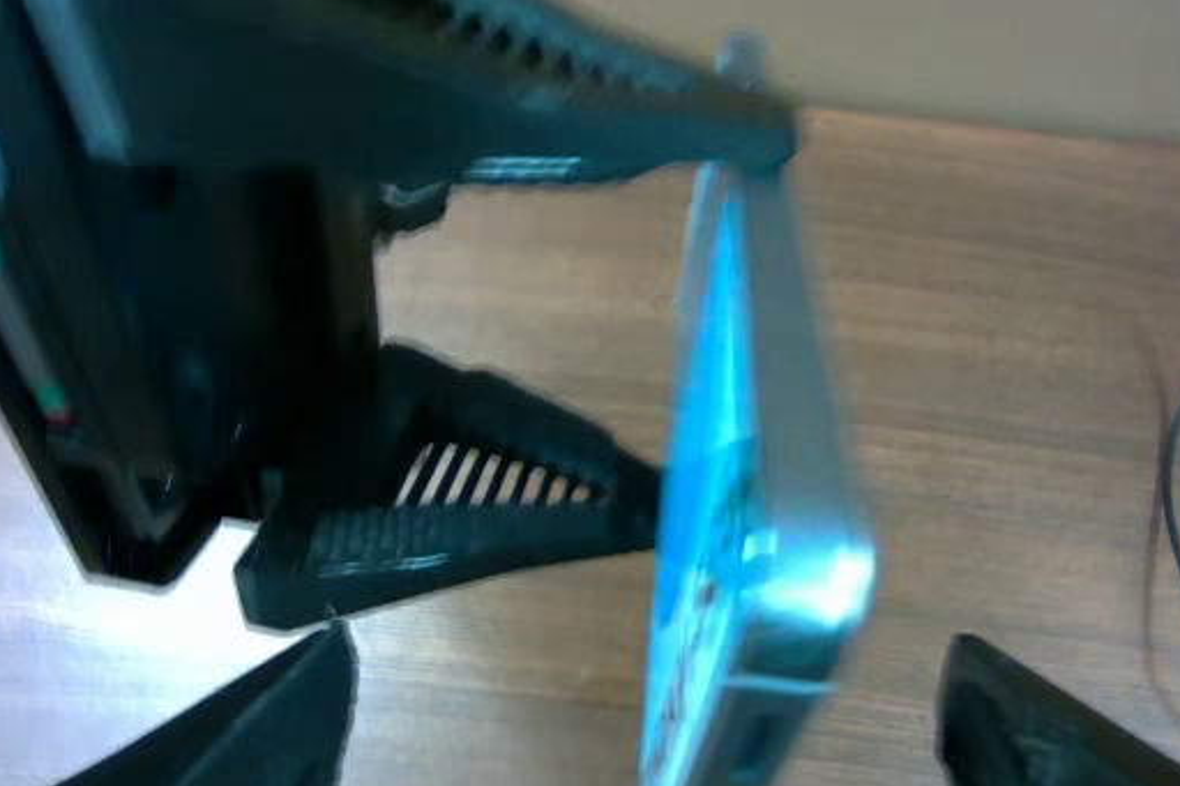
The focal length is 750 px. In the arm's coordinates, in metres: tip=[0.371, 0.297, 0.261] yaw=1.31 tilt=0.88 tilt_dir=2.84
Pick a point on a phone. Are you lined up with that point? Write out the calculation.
Phone: pixel (764, 577)
Spot straight below the gripper: (645, 668)
Gap right in the picture ~ 0.006 m
Gap up in the picture ~ 0.001 m
Picture right, in the arm's axes = (cos(yaw), sin(yaw)) = (cos(1.31), sin(1.31)) = (0.258, 0.966)
Picture up, in the arm's axes = (-sin(yaw), cos(yaw)) = (-0.966, 0.258)
Move = gap right * picture right + gap up * picture up = 0.006 * (0.258, 0.966) + 0.001 * (-0.966, 0.258) = (0.001, 0.006) m
Goal = tip + move = (0.371, 0.297) + (0.001, 0.006) = (0.372, 0.303) m
Length of the move = sqrt(0.001**2 + 0.006**2) = 0.006 m
Lined up (within 0.02 m)? 0.006 < 0.02, so yes
